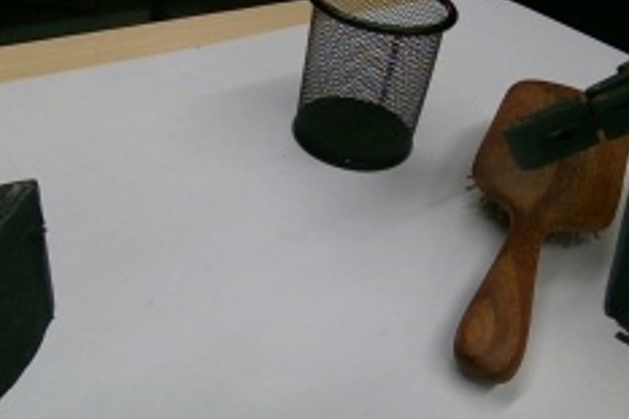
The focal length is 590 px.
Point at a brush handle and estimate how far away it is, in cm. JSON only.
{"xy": [492, 331], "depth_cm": 25.8}
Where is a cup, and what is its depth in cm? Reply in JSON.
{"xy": [365, 109], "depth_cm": 35.0}
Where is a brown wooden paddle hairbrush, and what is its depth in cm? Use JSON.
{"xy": [554, 198], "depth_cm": 31.6}
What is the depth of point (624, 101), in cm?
25.6
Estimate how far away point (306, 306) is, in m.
0.285
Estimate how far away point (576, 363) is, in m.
0.278
